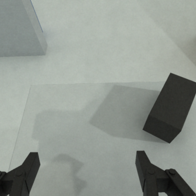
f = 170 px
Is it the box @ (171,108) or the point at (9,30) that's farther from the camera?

the point at (9,30)

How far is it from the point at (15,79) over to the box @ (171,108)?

1.47 meters

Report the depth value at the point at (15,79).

1.43 meters

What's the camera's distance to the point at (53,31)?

1.73 meters

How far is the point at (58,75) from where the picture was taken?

1.43 meters

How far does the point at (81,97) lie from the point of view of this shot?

0.23 meters

